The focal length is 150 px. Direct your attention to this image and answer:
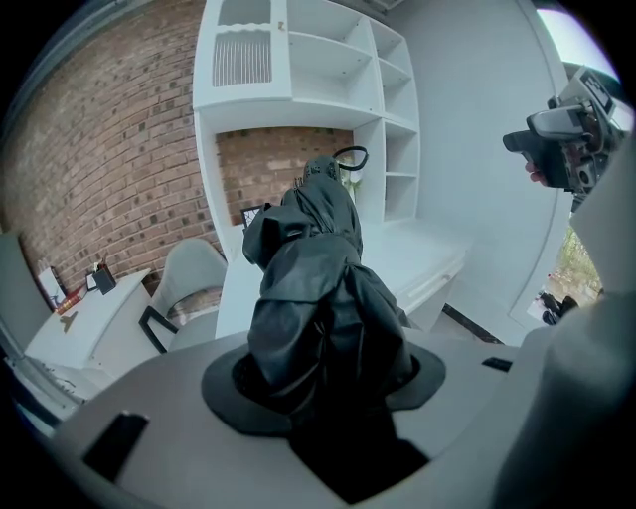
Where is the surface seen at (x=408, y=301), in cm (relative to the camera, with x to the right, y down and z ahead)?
(26.5, 14.9, 38.6)

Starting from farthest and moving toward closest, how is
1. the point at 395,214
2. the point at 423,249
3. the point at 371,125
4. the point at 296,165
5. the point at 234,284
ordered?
the point at 395,214 → the point at 296,165 → the point at 371,125 → the point at 423,249 → the point at 234,284

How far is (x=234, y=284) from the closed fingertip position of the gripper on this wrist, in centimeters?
35.7

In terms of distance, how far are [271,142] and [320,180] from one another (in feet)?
2.366

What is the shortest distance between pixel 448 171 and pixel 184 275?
5.454ft

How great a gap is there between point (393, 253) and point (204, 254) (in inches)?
32.45

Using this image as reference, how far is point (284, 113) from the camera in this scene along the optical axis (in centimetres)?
43.6

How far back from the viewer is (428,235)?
1.887ft

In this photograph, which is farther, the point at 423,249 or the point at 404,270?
the point at 423,249

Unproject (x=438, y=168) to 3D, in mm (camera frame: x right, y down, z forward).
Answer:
(823, -563, 783)

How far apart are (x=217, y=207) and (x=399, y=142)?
98.3 centimetres

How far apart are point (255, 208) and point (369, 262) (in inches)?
20.91

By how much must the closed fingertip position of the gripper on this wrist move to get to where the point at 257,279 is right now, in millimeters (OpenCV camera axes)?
(-173, 26, 278)

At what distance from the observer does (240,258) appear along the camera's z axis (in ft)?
1.664

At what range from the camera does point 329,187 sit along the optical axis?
10.9 centimetres

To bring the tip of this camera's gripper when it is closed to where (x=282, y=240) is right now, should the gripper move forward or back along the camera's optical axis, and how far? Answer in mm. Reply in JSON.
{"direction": "back", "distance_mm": 21}

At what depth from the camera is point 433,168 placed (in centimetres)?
81.5

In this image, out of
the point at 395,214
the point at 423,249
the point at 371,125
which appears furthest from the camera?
the point at 395,214

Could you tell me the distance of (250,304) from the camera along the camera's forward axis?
0.306 metres

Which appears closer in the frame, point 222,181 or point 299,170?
point 222,181

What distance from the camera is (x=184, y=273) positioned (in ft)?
1.970

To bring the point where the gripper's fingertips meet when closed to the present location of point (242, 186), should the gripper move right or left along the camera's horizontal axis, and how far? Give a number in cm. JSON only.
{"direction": "left", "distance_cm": 36.9}

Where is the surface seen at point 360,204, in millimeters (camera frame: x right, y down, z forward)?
(239, -266, 816)

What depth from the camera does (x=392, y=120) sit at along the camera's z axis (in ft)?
1.636

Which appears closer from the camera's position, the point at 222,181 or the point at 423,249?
the point at 423,249

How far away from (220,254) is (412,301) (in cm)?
84.4

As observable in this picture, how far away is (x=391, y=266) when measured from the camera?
396 millimetres
